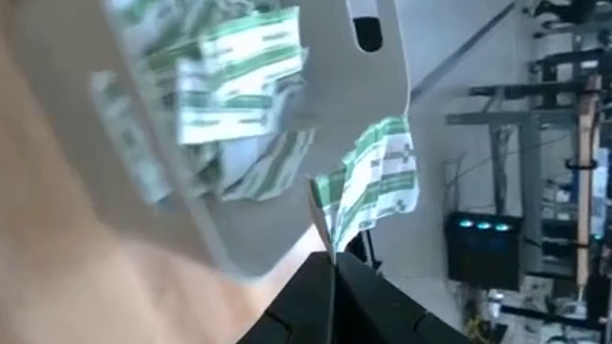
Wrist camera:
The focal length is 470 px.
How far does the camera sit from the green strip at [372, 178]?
0.13 meters
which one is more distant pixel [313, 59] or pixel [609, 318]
pixel [609, 318]
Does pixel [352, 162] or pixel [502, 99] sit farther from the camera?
pixel [502, 99]
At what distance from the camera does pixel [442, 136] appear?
3.08 meters
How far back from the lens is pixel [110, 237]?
0.23 meters
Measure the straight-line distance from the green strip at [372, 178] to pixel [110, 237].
0.16 meters
